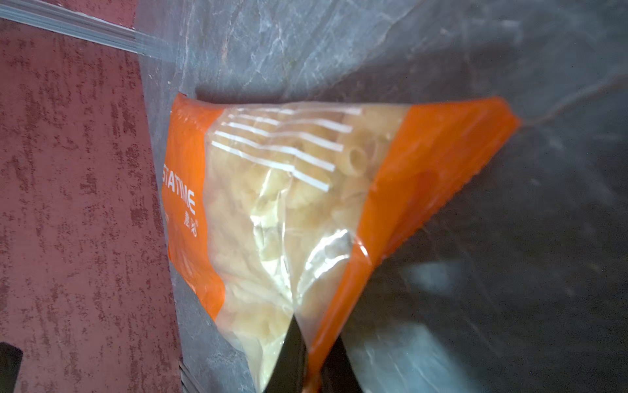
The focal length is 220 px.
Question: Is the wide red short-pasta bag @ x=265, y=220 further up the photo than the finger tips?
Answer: Yes

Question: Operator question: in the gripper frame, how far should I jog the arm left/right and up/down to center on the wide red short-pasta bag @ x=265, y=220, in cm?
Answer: Left by 1.9 centimeters; up by 3.1 centimeters

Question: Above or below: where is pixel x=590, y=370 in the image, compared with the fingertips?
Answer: Below

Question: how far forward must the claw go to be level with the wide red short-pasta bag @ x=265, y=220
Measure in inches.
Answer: 0.9 inches

